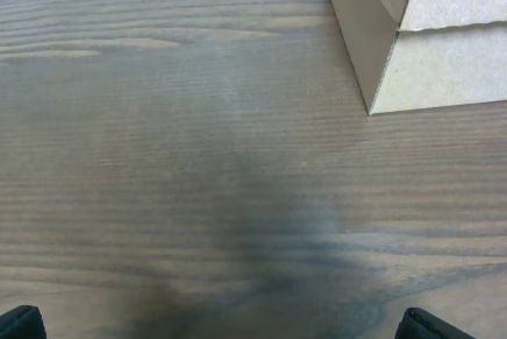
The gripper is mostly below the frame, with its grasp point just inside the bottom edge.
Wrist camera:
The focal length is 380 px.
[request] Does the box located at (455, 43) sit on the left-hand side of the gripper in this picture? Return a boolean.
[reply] false
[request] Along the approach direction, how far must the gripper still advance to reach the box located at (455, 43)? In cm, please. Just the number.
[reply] 13.2
